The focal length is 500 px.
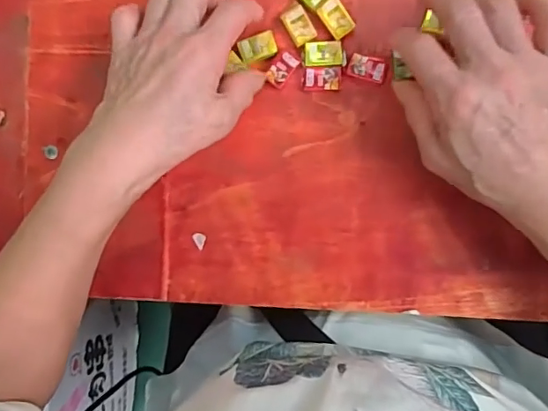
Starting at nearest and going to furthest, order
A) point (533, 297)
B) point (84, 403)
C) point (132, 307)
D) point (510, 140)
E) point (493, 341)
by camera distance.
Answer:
point (510, 140) < point (533, 297) < point (493, 341) < point (84, 403) < point (132, 307)

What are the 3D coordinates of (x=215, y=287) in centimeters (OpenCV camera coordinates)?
(-4.3, 5.9, 36.4)

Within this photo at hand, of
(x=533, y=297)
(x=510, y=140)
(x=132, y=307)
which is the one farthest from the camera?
(x=132, y=307)

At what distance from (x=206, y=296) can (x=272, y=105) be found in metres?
0.147

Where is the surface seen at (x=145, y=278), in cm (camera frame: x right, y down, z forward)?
(-9.5, 5.4, 37.0)

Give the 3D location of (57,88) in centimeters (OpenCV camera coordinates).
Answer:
(-16.3, -8.8, 37.7)

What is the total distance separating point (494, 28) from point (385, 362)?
0.200 m

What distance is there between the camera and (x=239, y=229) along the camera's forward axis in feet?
1.192

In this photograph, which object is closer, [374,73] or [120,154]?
[120,154]

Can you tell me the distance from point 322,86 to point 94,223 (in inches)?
6.97

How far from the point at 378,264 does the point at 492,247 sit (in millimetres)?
78

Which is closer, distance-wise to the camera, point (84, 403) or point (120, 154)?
point (120, 154)

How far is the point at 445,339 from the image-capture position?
1.166 feet

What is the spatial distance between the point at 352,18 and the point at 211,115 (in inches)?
5.15

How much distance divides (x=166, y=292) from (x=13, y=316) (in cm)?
10.7

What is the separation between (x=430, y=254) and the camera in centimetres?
34.7

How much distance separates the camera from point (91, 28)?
1.229 feet

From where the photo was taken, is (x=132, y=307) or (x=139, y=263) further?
(x=132, y=307)

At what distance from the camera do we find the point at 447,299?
34.7cm

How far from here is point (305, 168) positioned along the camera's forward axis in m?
0.357

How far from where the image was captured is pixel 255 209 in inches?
14.21

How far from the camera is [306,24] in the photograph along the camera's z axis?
350 millimetres

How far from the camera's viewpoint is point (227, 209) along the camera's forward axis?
0.363 meters
